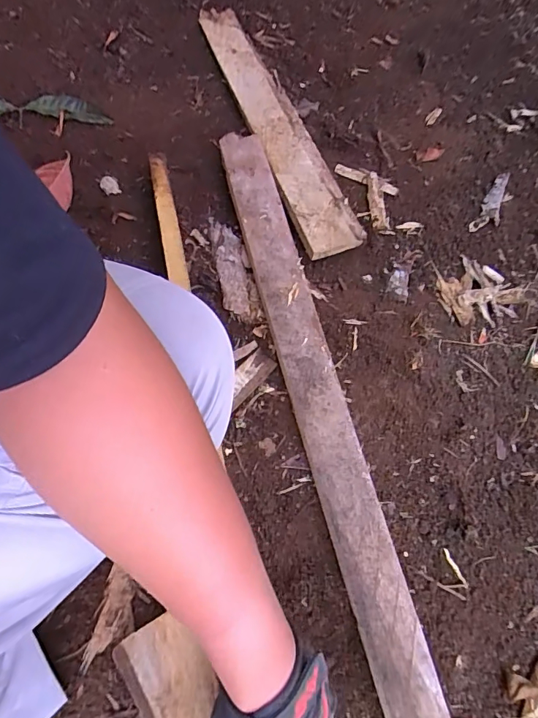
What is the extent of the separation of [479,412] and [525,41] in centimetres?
89.9

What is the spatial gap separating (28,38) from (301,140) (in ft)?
1.337

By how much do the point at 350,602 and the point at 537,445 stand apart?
368 mm

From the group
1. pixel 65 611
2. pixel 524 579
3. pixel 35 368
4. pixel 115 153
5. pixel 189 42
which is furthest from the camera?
pixel 189 42

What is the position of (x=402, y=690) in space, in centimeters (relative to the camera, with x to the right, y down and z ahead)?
(13.2, 32.8, 43.6)

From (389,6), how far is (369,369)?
2.565ft

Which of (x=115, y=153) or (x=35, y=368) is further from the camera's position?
(x=115, y=153)

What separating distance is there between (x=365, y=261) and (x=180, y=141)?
1.053 ft

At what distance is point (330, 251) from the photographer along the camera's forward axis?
607 millimetres

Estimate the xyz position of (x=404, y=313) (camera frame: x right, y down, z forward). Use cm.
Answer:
(18.7, -6.3, 61.9)

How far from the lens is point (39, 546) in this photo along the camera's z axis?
0.276m

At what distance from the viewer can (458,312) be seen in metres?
0.650

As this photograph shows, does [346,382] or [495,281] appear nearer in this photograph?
[346,382]

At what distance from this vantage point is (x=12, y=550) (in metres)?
0.273

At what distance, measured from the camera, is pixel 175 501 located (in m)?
0.238

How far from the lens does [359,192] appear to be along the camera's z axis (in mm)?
702

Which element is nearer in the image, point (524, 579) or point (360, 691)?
point (360, 691)

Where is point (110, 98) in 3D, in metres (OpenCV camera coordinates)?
(-0.231, -0.380, 0.672)

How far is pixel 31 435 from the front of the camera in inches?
9.29

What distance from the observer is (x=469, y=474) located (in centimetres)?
57.7

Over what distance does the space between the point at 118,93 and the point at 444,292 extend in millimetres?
562

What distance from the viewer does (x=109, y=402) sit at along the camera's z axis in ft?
0.748

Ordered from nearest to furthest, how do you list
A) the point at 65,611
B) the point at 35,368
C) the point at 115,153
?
the point at 35,368 < the point at 65,611 < the point at 115,153
